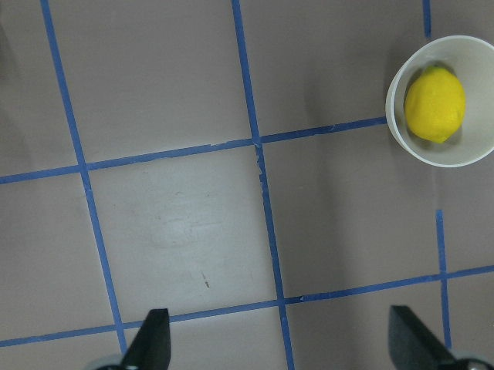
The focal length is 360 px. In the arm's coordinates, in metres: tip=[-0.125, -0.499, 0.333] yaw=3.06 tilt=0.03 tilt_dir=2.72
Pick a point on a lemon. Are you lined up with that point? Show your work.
Lemon: at (434, 102)
Going straight down, the gripper lands at: (253, 197)
Gap right in the image ≈ 0.218 m
Gap up in the image ≈ 0.121 m
Image right, in the arm's axes = (cos(yaw), sin(yaw)) = (cos(3.06), sin(3.06)) = (-0.997, 0.082)
Image up, in the arm's axes = (-sin(yaw), cos(yaw)) = (-0.082, -0.997)
Move = gap right × image right + gap up × image up = 0.218 × (-0.997, 0.082) + 0.121 × (-0.082, -0.997) = (-0.227, -0.103) m
Goal = tip + move = (-0.125, -0.499) + (-0.227, -0.103) = (-0.352, -0.602) m
Distance to move = √((-0.227)² + (-0.103)²) = 0.249 m
Lined up (within 0.02 m)? 0.249 ≥ 0.02, so no
